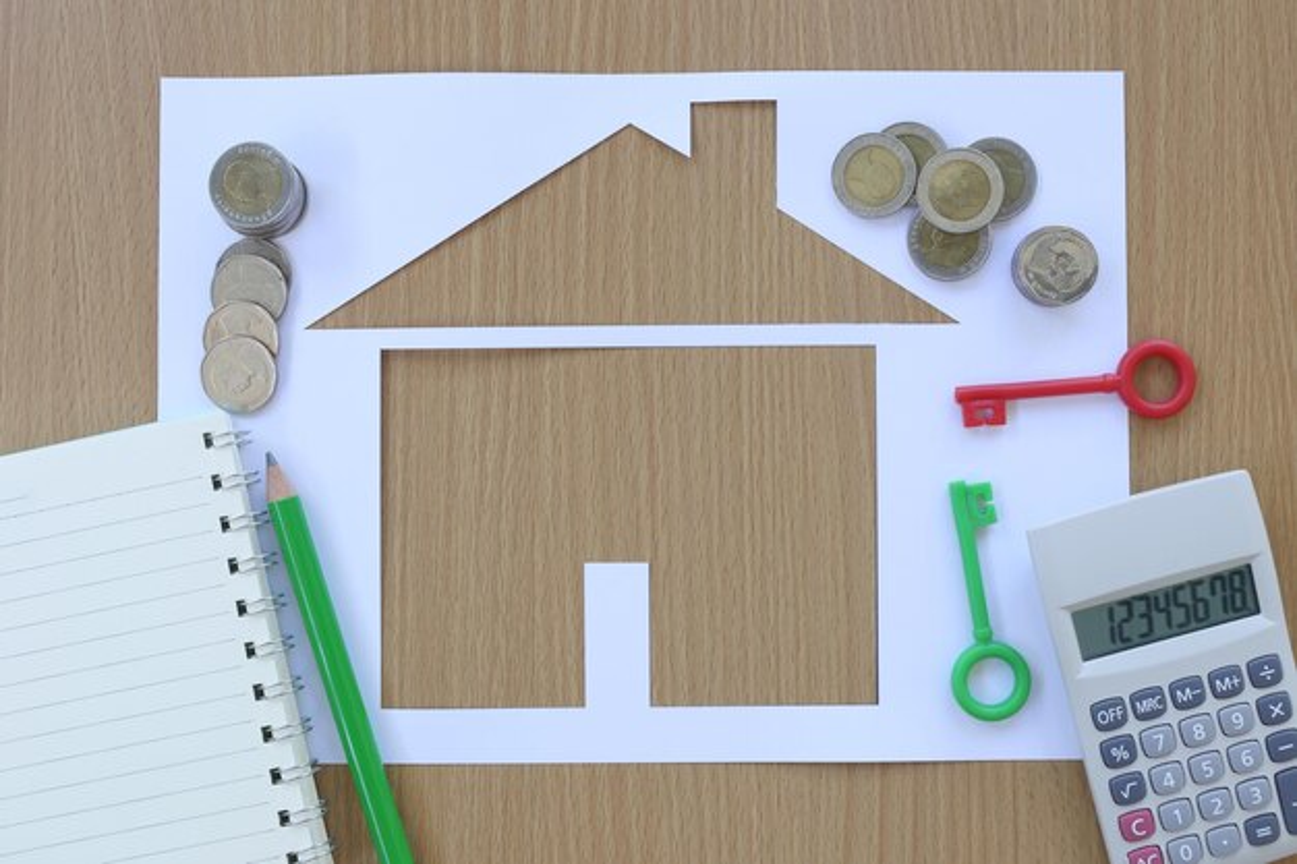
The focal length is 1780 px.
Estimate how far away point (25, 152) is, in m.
0.56
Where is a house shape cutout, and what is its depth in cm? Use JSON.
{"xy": [635, 276], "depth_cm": 55.1}
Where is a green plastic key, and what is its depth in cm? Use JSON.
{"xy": [976, 599], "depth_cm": 54.1}
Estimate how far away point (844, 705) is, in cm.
54.7
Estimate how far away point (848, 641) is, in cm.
54.9
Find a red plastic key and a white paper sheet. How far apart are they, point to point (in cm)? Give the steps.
Red plastic key: pixel (1117, 382), depth ≈ 54.3 cm
White paper sheet: pixel (473, 164), depth ≈ 55.1 cm
Gap across the image ≈ 20.9 cm
Depth gap = 55.1 − 54.3 = 0.8 cm
Straight-line distance = √(gap across the image² + depth gap²) = √(20.9² + 0.8²) = 20.9 cm
